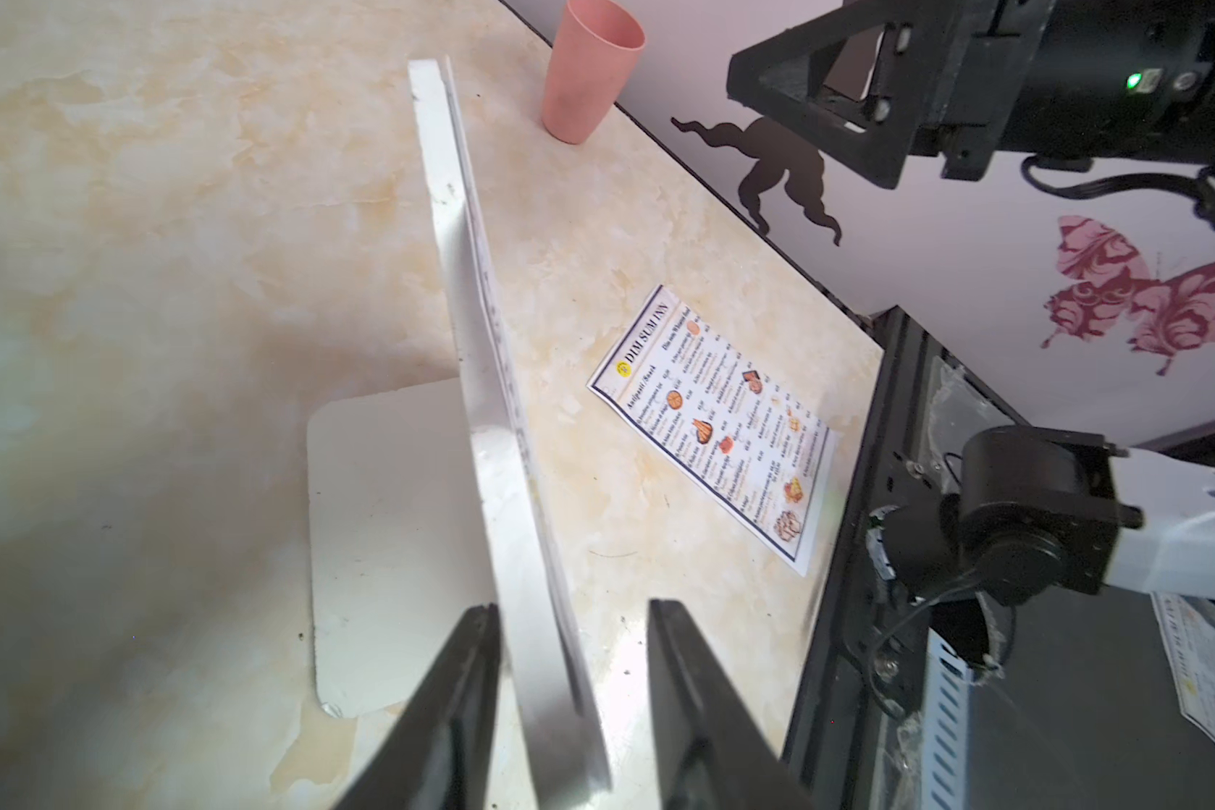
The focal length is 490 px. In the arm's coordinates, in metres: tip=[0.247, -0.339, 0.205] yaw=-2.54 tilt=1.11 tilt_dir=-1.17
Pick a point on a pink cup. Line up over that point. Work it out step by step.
Pink cup: pixel (599, 42)
Where the gripper would land: (430, 682)
Offset right in the image ≈ 0.057 m
Offset up in the image ≈ 0.421 m
Image right, in the arm's axes = (cos(yaw), sin(yaw)) = (cos(-2.54), sin(-2.54)) = (-0.824, -0.566)
Image up, in the arm's axes = (-sin(yaw), cos(yaw)) = (0.566, -0.824)
Move = offset right × image right + offset up × image up = 0.057 × (-0.824, -0.566) + 0.421 × (0.566, -0.824) = (0.191, -0.379) m
Target = tip + move = (0.247, -0.339) + (0.191, -0.379) = (0.438, -0.718) m
Distance to move = √(0.191² + (-0.379)²) = 0.424 m
Lined up already (within 0.02 m)? 0.424 ≥ 0.02, so no
